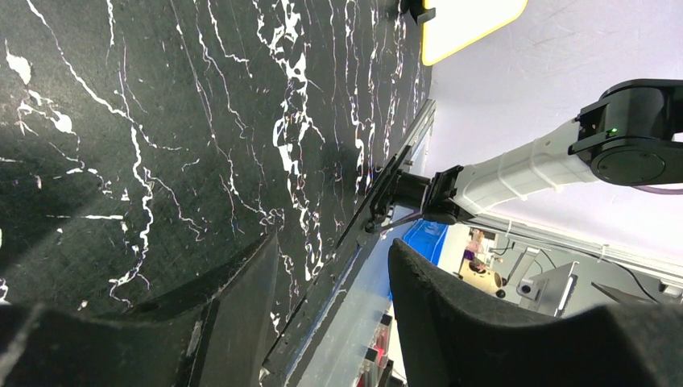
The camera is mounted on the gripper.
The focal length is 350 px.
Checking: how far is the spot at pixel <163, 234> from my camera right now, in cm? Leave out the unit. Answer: 18.9
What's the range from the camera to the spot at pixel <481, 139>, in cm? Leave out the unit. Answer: 81.2
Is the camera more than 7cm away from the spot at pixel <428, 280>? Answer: yes
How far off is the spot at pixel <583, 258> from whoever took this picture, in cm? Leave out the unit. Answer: 84.9
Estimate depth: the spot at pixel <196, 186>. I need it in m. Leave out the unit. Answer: 0.202
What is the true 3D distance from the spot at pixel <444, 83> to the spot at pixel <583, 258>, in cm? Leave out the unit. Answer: 55.2
